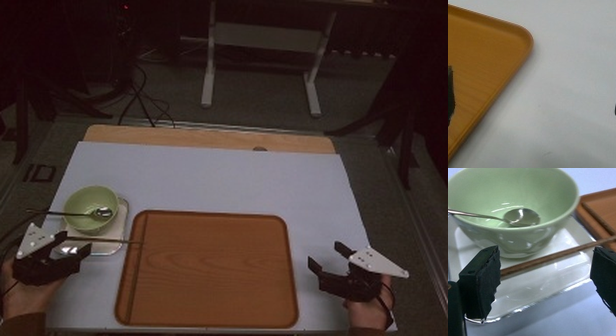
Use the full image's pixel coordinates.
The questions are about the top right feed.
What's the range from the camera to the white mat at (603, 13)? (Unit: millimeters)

The white mat at (603, 13) sits about 295mm away.

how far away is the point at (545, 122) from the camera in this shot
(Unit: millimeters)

The point at (545, 122) sits about 181mm away.

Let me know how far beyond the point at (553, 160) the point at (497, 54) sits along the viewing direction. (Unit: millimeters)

By about 69mm.

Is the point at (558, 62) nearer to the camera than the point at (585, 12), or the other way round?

It looks like the point at (558, 62) is nearer.

